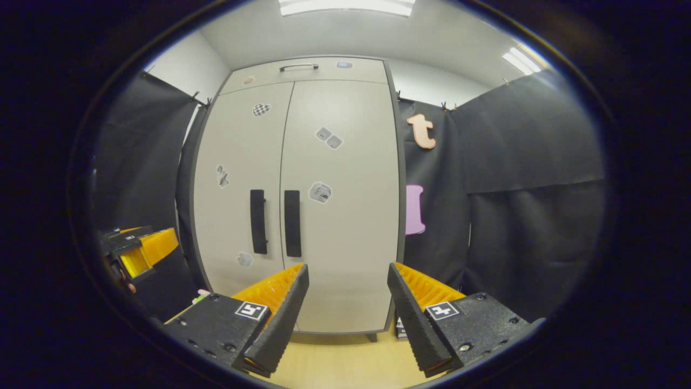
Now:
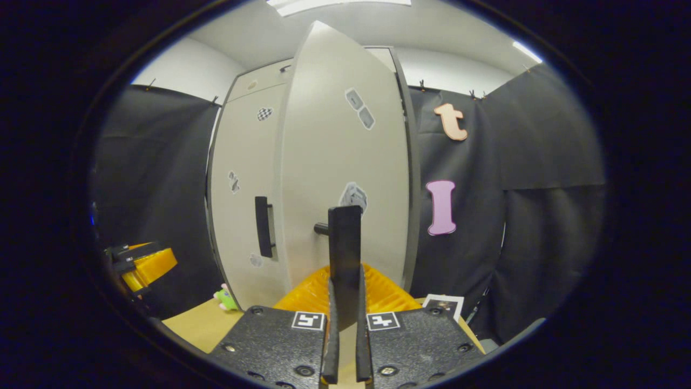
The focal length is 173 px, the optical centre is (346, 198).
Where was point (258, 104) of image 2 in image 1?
[255, 100]
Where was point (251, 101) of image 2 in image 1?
[247, 96]
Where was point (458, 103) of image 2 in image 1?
[429, 114]
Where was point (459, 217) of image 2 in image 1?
[427, 219]
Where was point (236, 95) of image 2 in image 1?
[230, 89]
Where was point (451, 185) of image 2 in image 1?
[420, 189]
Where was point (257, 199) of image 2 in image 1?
[252, 192]
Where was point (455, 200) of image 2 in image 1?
[423, 203]
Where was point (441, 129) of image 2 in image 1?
[412, 138]
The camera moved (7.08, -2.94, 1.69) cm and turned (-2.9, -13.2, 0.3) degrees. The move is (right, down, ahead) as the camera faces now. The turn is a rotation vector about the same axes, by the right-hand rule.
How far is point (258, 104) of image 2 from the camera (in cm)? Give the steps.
In image 1: (255, 100)
Lens distortion: too large to triangulate
Estimated depth ~ 34.4 cm
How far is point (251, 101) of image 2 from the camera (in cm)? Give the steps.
In image 1: (247, 96)
Lens distortion: too large to triangulate
Estimated depth ~ 34.8 cm
